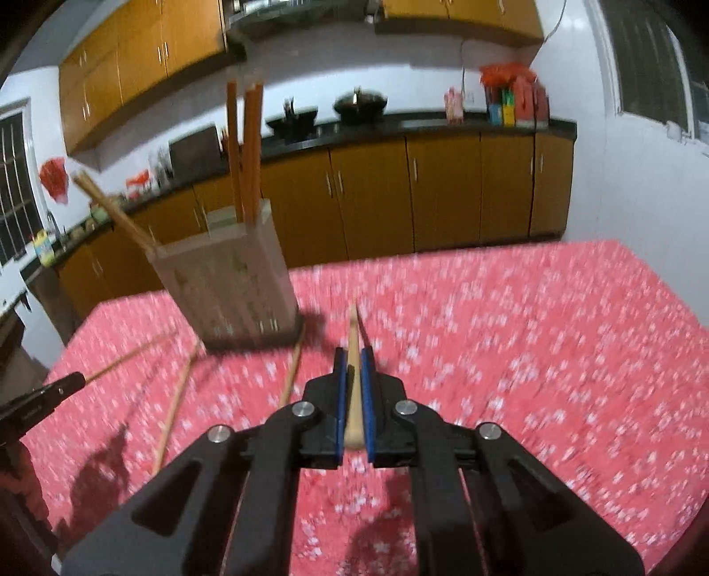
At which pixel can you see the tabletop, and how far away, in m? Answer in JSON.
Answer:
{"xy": [531, 354], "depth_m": 0.225}

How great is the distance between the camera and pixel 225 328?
0.277 metres

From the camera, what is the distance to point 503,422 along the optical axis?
177 mm

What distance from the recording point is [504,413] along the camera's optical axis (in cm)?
18.4

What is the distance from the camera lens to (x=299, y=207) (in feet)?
4.393

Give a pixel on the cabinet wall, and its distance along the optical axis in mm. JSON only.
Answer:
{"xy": [443, 186], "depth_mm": 1314}

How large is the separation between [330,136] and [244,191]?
1.223 metres

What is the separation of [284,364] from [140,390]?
20.6 centimetres

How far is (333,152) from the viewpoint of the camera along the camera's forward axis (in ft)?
3.917

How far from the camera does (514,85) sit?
1137 mm

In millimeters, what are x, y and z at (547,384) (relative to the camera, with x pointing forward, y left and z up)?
(193, -178, -88)

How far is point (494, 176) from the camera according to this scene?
50.28 inches

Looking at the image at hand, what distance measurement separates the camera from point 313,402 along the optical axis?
0.278 feet

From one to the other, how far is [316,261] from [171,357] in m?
1.255

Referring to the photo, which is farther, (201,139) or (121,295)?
(201,139)

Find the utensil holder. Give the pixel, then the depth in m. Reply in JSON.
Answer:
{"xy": [231, 283], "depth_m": 0.242}

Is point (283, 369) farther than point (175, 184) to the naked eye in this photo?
No

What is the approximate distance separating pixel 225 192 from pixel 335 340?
4.227ft

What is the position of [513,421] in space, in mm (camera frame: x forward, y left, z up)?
(176, -131, -108)
